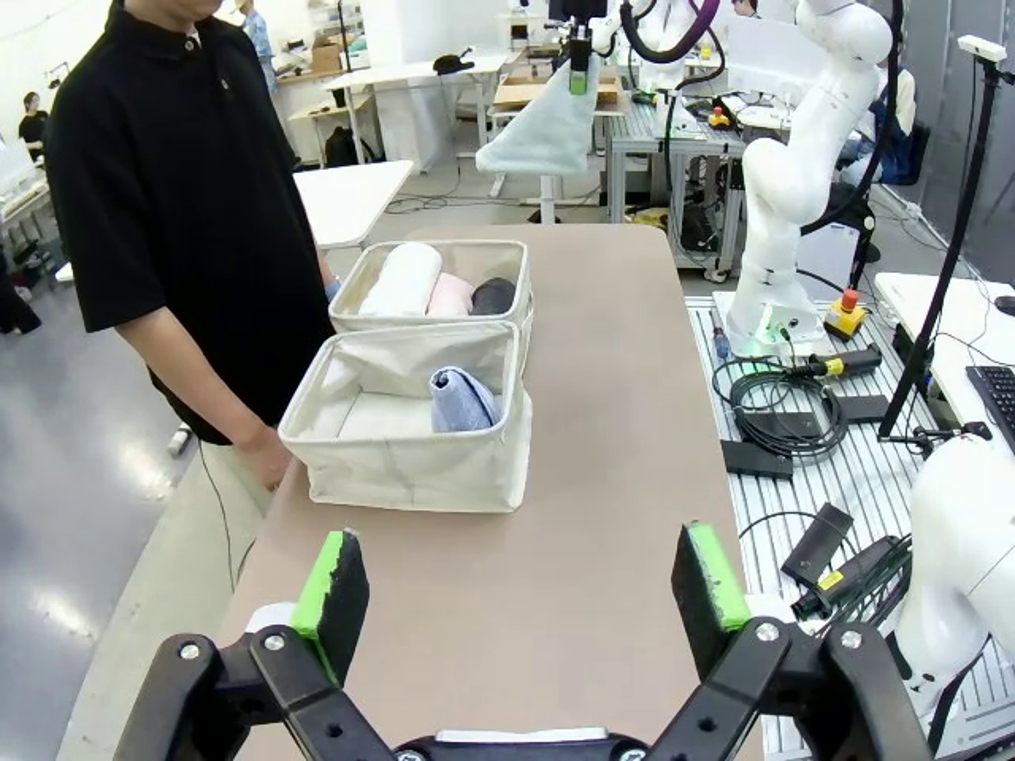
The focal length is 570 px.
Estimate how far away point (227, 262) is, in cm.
72.3
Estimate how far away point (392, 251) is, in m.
0.942
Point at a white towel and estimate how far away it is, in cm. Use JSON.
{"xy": [400, 294], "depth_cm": 83.5}
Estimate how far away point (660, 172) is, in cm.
293.7
